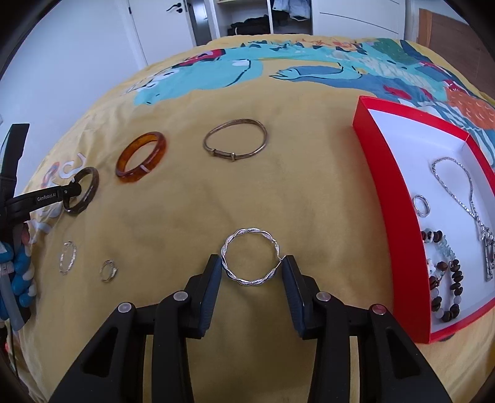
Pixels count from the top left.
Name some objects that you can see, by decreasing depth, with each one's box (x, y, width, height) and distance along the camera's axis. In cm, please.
silver ring: [203, 118, 65, 43], 17.9 cm
amber bangle: [115, 131, 52, 52], 17.6 cm

